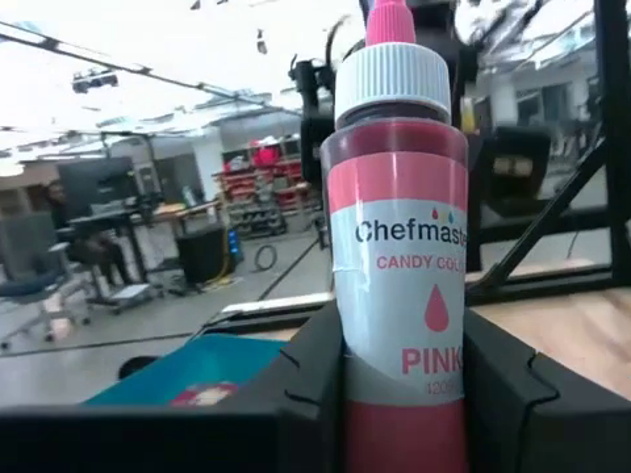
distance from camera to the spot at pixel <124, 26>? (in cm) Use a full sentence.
The estimated depth of the spot at pixel <124, 26> from the camera is 449.9 cm.

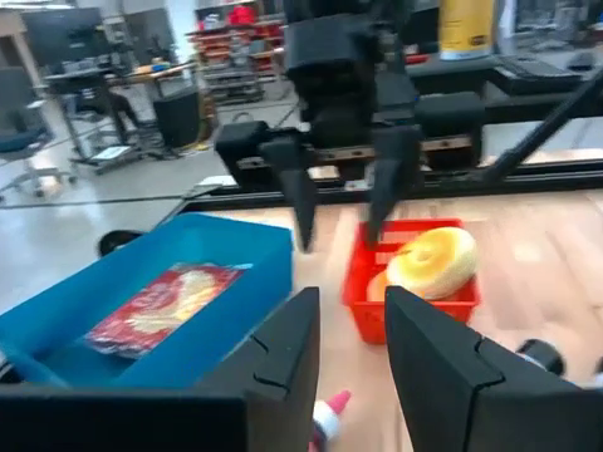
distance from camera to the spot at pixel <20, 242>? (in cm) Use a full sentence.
The estimated depth of the spot at pixel <20, 242> from the camera is 295.7 cm.

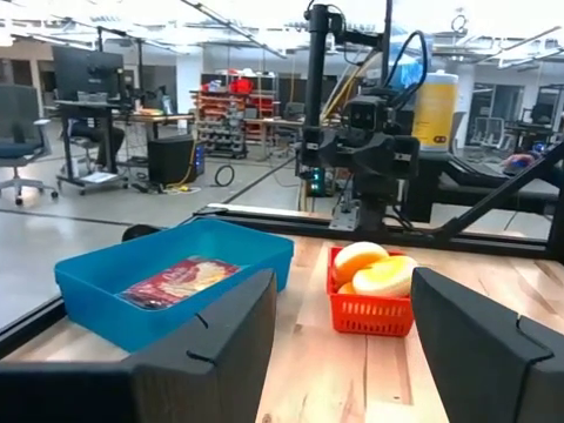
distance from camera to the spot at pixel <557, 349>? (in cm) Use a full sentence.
The estimated depth of the spot at pixel <557, 349> from the camera is 5.8 cm.

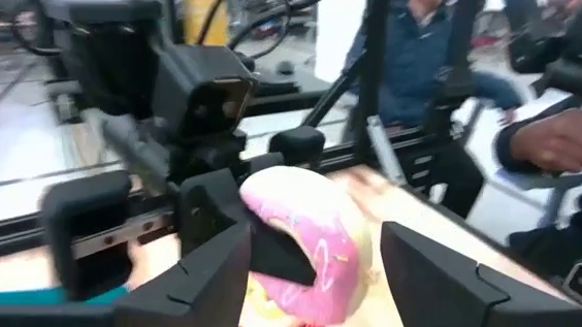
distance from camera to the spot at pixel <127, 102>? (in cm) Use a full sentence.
The estimated depth of the spot at pixel <127, 102> from the camera is 21.9 cm.

